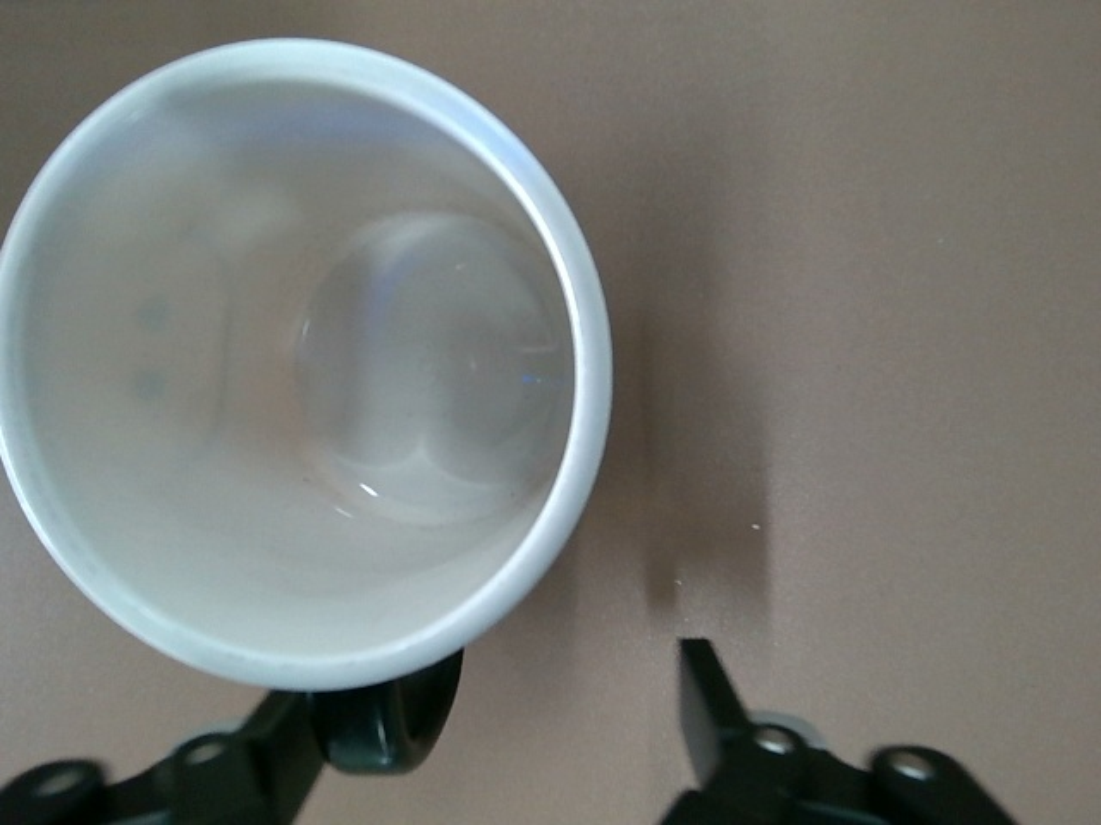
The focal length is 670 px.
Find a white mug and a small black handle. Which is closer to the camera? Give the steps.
White mug: at (307, 344), depth ~ 18.6 cm
Small black handle: at (375, 729), depth ~ 11.8 cm
Comparison: 11.8 < 18.6
Answer: small black handle
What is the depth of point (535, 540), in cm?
9.8
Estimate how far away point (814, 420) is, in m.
0.18
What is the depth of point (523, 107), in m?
0.18
